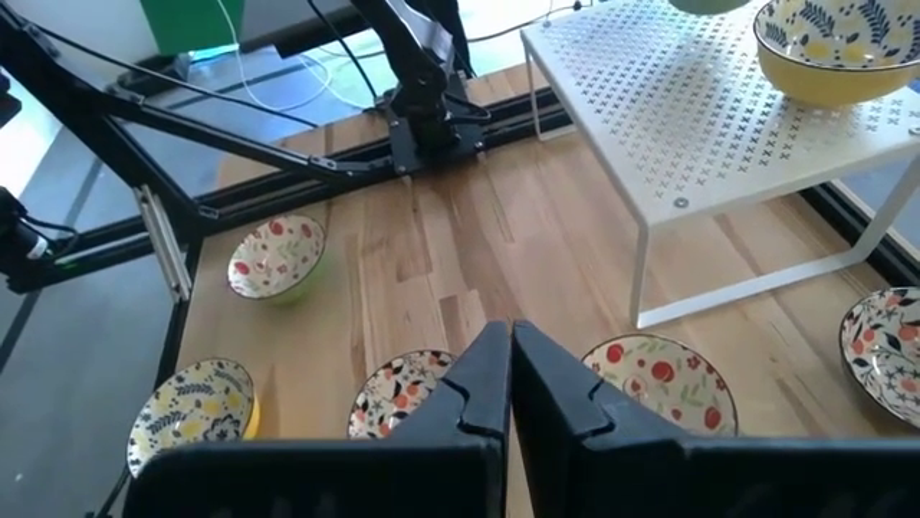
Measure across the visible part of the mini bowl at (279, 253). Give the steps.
Physical span ~ 11.3 cm
Opposite edges: (256, 300), (297, 216)
Span in the image = sqrt((297 - 256)**2 + (300 - 216)**2) = 93 px
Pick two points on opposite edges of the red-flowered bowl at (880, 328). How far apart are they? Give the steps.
Physical span ~ 8.8 cm
Opposite edges: (879, 291), (879, 405)
Span in the image = 405 - 291 = 114 px
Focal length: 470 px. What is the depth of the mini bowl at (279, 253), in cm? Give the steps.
Distance = focal length * physical span / span in the image = 470 * 11.3 / 93 = 57.1 cm
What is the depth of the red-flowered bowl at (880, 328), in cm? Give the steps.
Distance = focal length * physical span / span in the image = 470 * 8.8 / 114 = 36.3 cm
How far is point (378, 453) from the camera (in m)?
0.04
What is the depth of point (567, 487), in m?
0.07
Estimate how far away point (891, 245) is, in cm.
42.5
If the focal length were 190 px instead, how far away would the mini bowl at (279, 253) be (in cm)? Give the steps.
Distance = focal length * physical span / span in the image = 190 * 11.3 / 93 = 23.1 cm
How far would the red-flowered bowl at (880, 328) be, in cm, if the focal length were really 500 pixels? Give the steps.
Distance = focal length * physical span / span in the image = 500 * 8.8 / 114 = 38.6 cm
